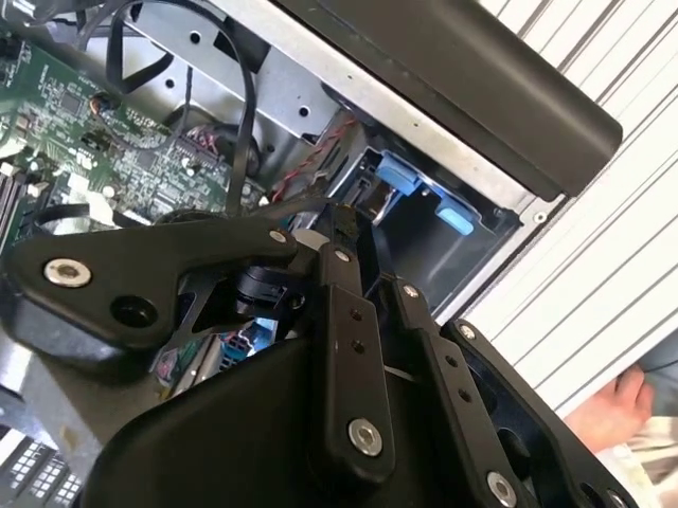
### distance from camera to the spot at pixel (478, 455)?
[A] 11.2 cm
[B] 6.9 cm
B

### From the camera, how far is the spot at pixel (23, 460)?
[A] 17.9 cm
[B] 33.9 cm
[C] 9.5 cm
B

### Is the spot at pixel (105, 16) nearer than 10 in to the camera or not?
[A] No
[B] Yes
B

